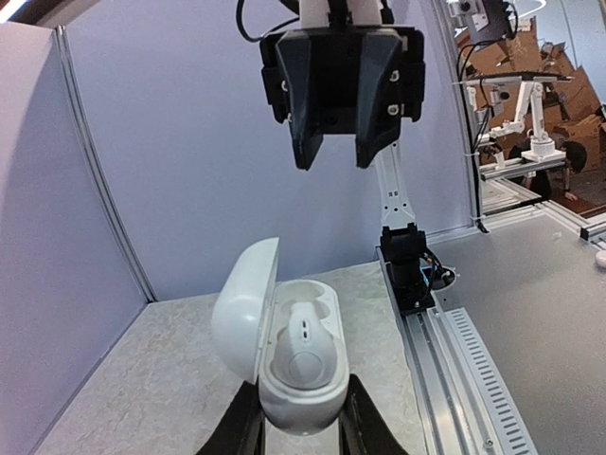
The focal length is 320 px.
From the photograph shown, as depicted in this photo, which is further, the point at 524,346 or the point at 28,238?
the point at 28,238

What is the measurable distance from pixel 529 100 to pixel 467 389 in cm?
119.7

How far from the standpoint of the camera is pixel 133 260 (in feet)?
3.06

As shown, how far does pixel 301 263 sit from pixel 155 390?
0.50m

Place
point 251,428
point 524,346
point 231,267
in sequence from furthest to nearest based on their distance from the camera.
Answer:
point 231,267 > point 524,346 > point 251,428

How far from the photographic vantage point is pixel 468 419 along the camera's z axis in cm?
32.3

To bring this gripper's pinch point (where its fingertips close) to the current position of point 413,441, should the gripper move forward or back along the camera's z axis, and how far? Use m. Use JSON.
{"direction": "forward", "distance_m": 0.231}

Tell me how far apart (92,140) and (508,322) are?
113.5 cm

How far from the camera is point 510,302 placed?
0.49 meters

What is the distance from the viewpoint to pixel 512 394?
326 mm

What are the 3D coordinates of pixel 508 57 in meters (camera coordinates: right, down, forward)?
(2.366, -1.883, 2.802)

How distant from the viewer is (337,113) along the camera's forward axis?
0.19m

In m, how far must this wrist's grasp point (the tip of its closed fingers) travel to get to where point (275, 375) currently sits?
0.03

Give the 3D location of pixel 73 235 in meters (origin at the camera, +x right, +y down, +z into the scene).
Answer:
(-0.610, 0.033, 0.719)

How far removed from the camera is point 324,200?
0.82 meters

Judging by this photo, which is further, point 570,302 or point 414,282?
point 414,282

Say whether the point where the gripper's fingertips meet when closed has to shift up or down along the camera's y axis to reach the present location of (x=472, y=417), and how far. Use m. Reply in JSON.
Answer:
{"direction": "down", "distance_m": 0.196}

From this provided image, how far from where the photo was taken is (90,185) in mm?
823

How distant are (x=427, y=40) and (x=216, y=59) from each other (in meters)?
0.53

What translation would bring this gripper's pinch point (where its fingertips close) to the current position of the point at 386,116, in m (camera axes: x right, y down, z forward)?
(0.050, -0.115, 0.083)

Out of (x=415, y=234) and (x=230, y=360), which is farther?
(x=415, y=234)

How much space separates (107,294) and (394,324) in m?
0.77

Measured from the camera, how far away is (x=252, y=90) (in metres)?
0.74

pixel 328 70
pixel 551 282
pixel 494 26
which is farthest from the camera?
pixel 494 26

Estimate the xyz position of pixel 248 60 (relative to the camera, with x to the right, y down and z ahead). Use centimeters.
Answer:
(-12.8, -40.0, 71.8)

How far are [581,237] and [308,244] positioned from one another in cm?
71.5

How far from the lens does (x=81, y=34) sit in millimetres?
710
